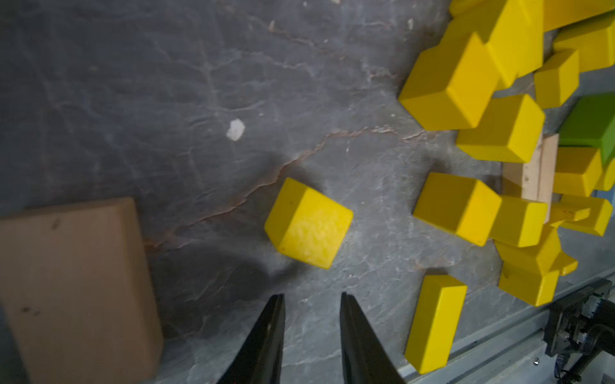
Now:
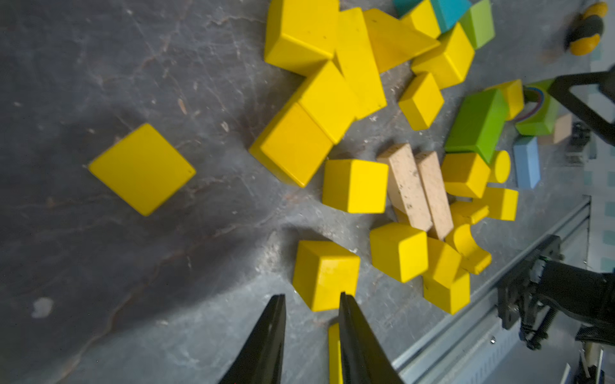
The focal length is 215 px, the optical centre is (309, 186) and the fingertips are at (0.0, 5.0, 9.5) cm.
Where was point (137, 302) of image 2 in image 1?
[301, 165]
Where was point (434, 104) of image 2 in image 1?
[571, 85]
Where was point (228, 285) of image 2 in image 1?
[368, 188]
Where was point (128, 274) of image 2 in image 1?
[304, 133]
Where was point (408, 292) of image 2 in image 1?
[488, 275]
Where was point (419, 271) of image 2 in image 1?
[530, 244]
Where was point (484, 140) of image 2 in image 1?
[607, 138]
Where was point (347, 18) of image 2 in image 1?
out of view
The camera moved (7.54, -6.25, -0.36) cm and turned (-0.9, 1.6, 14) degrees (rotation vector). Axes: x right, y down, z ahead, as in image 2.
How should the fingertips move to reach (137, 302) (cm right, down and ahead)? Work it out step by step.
Same point in image 1: (301, 165)
Lens distortion: small
With the camera's turn undone = (301, 165) rotated by (0.9, -1.6, -14) degrees = (290, 165)
Shift in x = 290 - 137 = 153 px
Pixels from centre = 290 - 309 = -19 px
Depth = (focal length * move right - pixels from centre * move ahead) / shift = (215 * 7.54 - (-19) * (-0.36)) / 153 = (1621.1 - 6.84) / 153 = 1614.26 / 153 = 10.6 cm
Right of the camera ~ -8.5 cm
Down from the camera ~ 5.4 cm
Offset = (right, down, depth) - fingertips = (-8.5, 5.4, 10.6) - (0.0, 5.0, 9.5) = (-8.5, 0.4, 1.1) cm
If I closed now, would that point be between the fingertips? no
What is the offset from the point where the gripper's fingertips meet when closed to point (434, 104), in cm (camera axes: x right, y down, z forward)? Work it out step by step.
Same point in image 1: (571, 85)
Lens distortion: small
With the camera's turn undone = (571, 85) rotated by (0.9, -1.6, -14) degrees = (528, 25)
Shift in x = 528 - 434 = 94 px
Pixels from centre = 528 - 309 = 219 px
Depth = (focal length * move right - pixels from centre * move ahead) / shift = (215 * 7.54 - 219 * (-0.36)) / 94 = (1621.1 - (-78.84)) / 94 = 1699.94 / 94 = 18.1 cm
Right of the camera ~ 10.6 cm
Down from the camera ~ -6.5 cm
Offset = (right, down, depth) - fingertips = (10.6, -6.5, 18.1) - (0.0, 5.0, 9.5) = (10.6, -11.5, 8.6) cm
If I closed now, would that point be between the fingertips? no
